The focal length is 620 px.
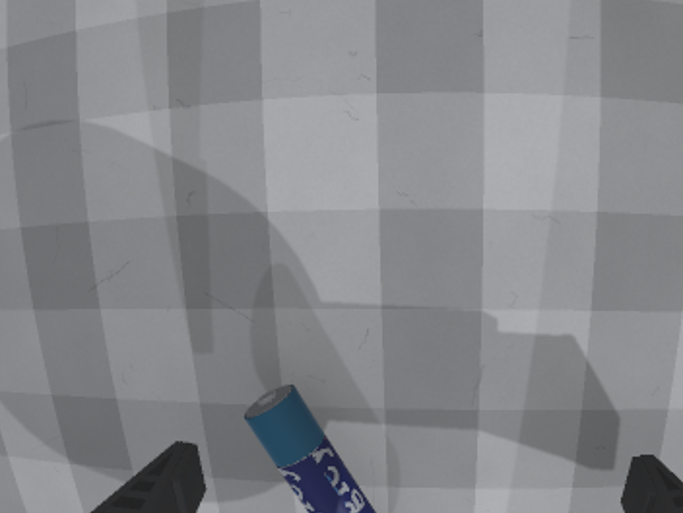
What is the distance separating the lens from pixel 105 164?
0.14 metres

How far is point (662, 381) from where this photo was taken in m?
0.13

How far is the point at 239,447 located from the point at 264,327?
0.114ft

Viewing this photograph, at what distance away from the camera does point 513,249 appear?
13.2 centimetres

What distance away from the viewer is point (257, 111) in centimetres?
13.6

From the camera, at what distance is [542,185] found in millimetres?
128

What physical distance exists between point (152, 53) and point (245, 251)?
0.05m

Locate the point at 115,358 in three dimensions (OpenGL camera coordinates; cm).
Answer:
(-6.0, -2.6, -15.6)

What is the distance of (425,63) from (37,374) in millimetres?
132

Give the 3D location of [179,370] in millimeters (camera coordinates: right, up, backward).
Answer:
(-42, -28, -153)

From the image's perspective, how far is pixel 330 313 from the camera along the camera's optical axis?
143mm

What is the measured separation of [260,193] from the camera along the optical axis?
139 mm

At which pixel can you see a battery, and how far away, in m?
[319,478], 0.138 m

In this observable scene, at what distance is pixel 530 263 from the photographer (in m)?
0.13
